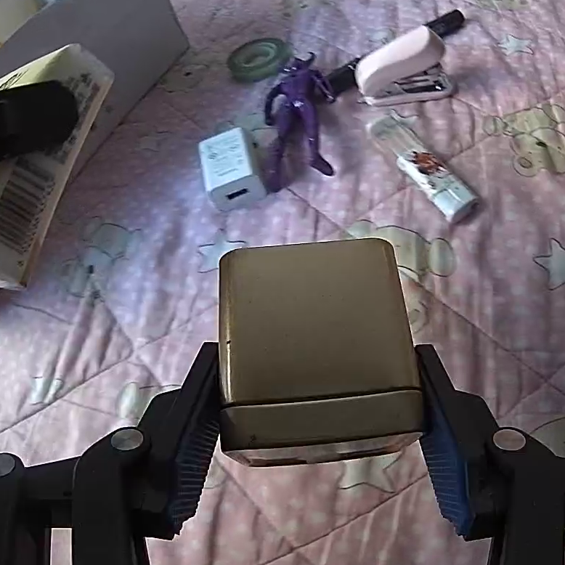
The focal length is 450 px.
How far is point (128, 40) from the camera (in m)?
0.308
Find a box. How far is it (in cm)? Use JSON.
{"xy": [115, 37], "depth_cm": 29.4}
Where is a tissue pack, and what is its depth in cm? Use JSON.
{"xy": [27, 175], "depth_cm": 10.4}
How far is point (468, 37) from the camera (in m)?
0.298
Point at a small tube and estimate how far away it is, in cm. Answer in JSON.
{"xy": [427, 171], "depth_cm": 22.5}
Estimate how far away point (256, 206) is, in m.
0.247
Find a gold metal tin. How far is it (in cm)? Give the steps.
Pixel: (318, 349)
Edge pixels: (218, 360), (415, 345)
Apparent size = sqrt((415 - 218)**2 + (360 - 345)**2) = 198 px
Physical size ~ 4.5 cm
Distance from the camera = focal length * physical size / apparent size = 450 * 4.5 / 198 = 10.2 cm
